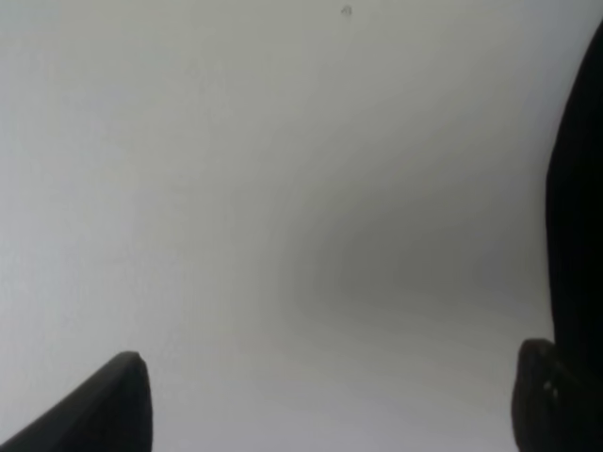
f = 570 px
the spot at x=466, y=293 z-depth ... 0.180 metres
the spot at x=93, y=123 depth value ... 0.166 metres
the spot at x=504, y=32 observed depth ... 0.167 metres
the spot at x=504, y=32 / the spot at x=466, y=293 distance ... 0.079 metres
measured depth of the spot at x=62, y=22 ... 0.160 metres
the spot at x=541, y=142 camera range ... 0.175 metres
